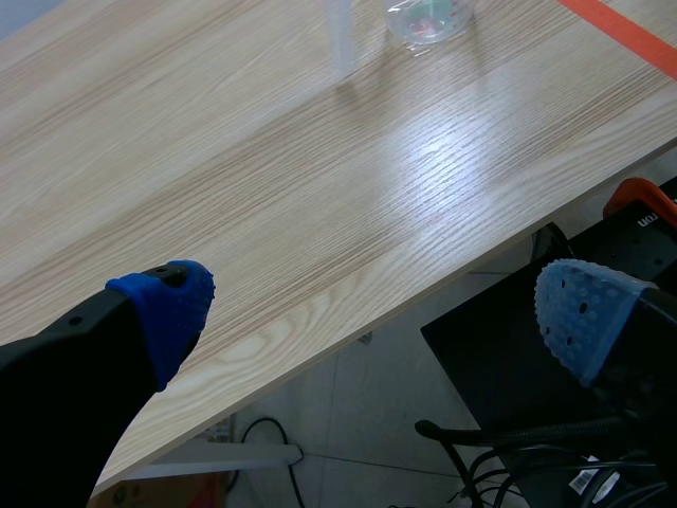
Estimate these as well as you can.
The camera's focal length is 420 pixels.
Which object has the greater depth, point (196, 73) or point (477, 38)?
point (196, 73)
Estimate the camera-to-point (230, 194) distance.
34.0 cm
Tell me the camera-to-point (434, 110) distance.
31.9 cm
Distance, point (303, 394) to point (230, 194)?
74.6 cm
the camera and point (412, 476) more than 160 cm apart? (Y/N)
N
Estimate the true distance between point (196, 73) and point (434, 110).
24.6 cm
